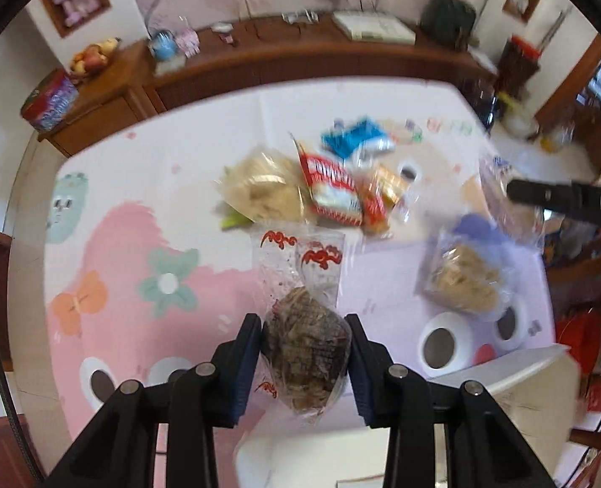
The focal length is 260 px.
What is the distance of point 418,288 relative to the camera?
22.6cm

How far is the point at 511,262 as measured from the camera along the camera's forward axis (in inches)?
9.24

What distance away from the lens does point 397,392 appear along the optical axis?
0.066m

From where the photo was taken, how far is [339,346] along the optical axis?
0.300ft

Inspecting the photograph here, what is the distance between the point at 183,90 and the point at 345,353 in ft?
3.736

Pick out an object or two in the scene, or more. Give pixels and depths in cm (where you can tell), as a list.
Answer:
- brown clear-wrapped cake [308,345]
- cartoon-print tablecloth [130,240]: 23.7 cm

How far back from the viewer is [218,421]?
0.060m

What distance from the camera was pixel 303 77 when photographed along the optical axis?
94.7 cm

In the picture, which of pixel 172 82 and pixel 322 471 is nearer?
pixel 322 471

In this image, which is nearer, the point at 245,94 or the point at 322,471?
the point at 322,471

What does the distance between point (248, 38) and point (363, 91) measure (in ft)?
2.876

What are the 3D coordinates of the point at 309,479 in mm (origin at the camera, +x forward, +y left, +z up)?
(167, -10, -219)

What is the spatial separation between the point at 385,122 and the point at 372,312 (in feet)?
0.749

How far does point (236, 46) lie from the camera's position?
792 mm

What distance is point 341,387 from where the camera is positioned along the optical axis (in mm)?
94

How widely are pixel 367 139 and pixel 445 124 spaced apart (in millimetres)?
150

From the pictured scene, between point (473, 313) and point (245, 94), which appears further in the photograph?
point (245, 94)

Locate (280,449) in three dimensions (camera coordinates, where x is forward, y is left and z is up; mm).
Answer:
(177, 18, -182)
